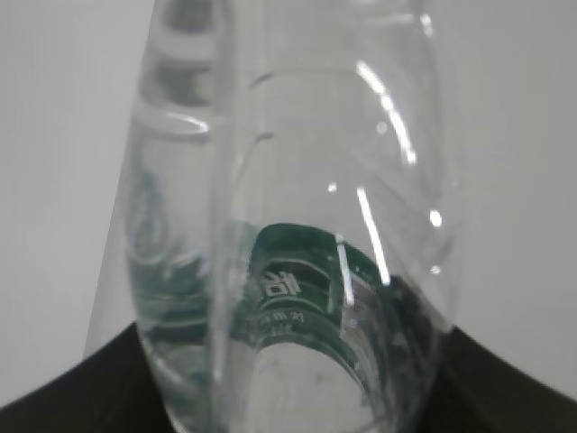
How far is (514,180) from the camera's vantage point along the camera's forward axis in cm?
34.4

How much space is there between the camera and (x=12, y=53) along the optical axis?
305 mm

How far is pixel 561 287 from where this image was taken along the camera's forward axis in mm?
340

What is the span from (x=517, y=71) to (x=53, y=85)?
367 millimetres

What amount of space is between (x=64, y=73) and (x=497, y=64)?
0.352 meters

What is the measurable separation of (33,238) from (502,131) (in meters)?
0.372

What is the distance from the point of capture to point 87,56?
38.8 cm

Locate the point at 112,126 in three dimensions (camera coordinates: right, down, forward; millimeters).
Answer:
(-158, -65, 394)

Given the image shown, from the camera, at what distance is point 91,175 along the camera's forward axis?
15.90 inches

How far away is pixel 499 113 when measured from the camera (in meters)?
0.345

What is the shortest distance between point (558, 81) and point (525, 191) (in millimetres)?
87

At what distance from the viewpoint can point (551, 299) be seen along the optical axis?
340mm

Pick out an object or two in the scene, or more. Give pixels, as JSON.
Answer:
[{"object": "clear bottle", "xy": [297, 163]}]

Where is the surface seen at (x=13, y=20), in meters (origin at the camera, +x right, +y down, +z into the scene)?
(-0.190, -0.123, 0.305)

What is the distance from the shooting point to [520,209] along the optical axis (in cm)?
34.4
